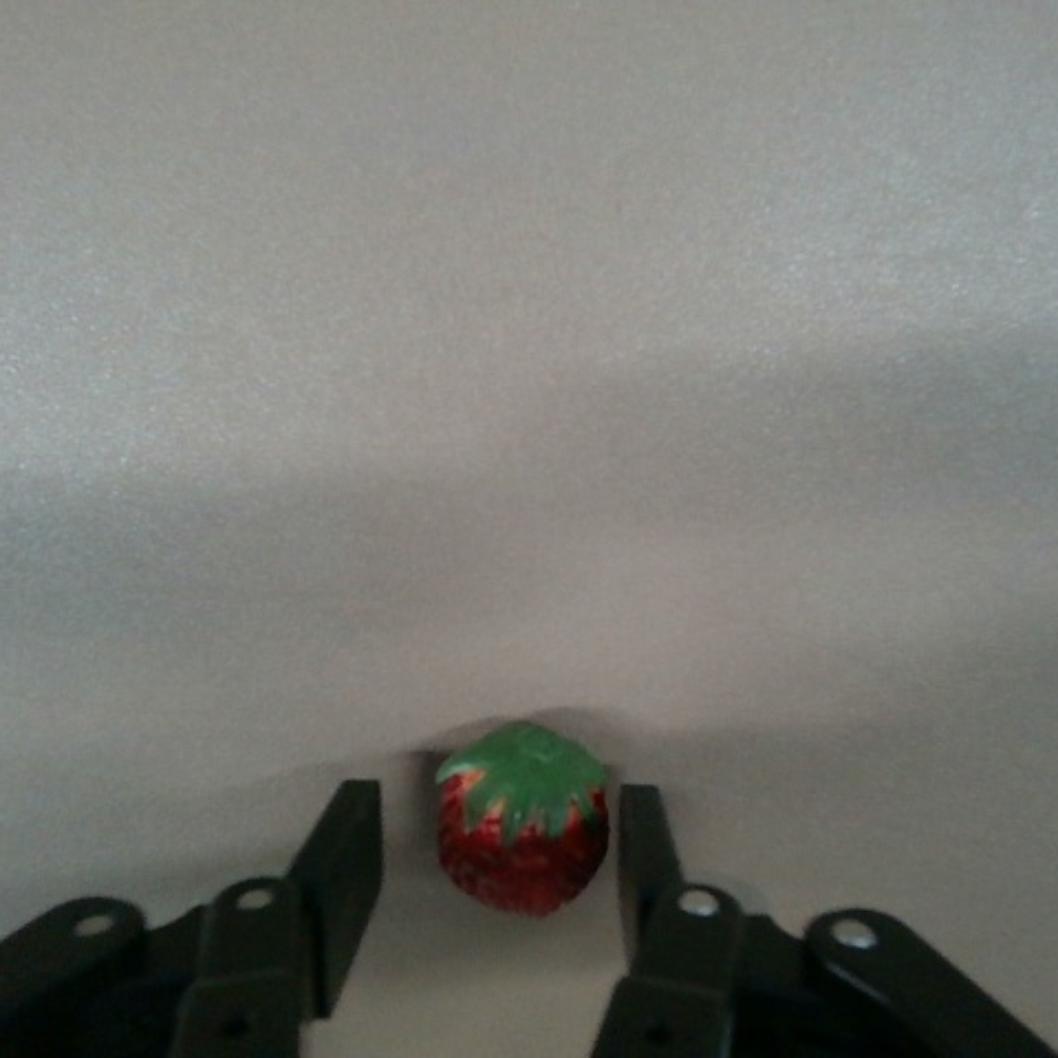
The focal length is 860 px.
[request] check: width of the strawberry < 0.07 m?
[A] No [B] Yes
[reply] B
[request] From the camera, how far is the strawberry?
[A] 0.077 m [B] 0.144 m
[reply] B
